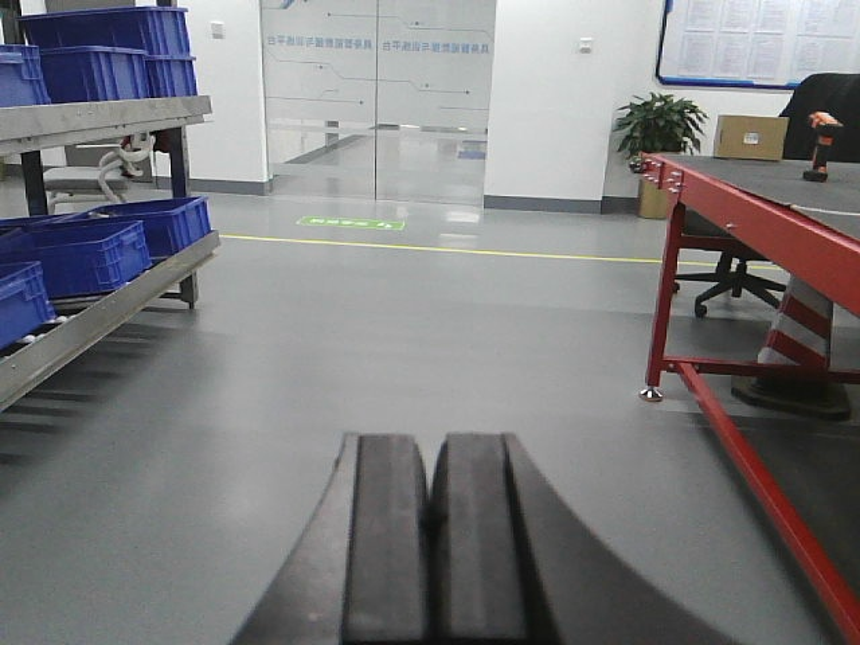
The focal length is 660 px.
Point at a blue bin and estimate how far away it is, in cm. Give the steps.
Pixel: (24, 308)
Edge pixels: (27, 262), (27, 333)
Size in pixels = 333 - 262 = 71 px
Actual size ≈ 18.8 cm
Depth = focal length × actual size / size in pixels = 660 × 18.8 / 71 = 174.8 cm
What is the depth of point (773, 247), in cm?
139.4
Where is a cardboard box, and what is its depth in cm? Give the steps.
Pixel: (745, 137)
Edge pixels: (715, 136), (784, 139)
Size in pixels = √((784 - 715)² + (139 - 136)²) = 69 px
Actual size ≈ 25.4 cm
Depth = focal length × actual size / size in pixels = 660 × 25.4 / 69 = 243.0 cm
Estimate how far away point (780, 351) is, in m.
2.226
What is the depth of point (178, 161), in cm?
267.2
